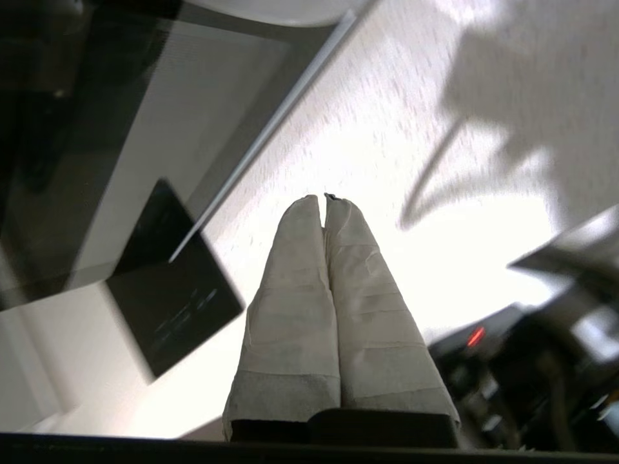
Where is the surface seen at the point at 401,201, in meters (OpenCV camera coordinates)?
(0.077, -0.026, 0.356)

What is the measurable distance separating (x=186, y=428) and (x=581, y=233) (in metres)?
0.581

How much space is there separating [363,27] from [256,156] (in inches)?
6.23

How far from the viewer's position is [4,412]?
0.913 m

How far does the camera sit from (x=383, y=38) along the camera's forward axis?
0.334m

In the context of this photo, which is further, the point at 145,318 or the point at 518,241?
the point at 145,318

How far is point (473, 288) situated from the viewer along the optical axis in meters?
0.339

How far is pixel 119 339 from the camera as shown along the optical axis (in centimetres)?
68.5

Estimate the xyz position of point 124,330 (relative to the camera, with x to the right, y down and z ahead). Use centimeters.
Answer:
(-30.8, 16.3, 66.8)

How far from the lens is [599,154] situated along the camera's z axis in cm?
27.6

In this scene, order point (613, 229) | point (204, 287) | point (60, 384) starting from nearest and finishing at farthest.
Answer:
1. point (613, 229)
2. point (204, 287)
3. point (60, 384)

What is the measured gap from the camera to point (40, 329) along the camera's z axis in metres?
0.897

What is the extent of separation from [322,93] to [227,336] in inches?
12.41

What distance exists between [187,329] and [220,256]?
141 mm

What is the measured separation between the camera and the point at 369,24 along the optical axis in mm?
338

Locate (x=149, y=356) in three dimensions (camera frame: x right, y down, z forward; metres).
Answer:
(-0.253, 0.196, 0.639)

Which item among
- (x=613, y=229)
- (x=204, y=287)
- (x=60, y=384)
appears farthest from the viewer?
(x=60, y=384)

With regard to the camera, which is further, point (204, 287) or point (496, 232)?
point (204, 287)

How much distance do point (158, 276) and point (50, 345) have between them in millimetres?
508

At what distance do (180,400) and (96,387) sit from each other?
0.927 ft

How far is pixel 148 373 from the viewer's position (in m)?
0.653

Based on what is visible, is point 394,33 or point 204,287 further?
point 204,287

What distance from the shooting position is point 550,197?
0.972 ft
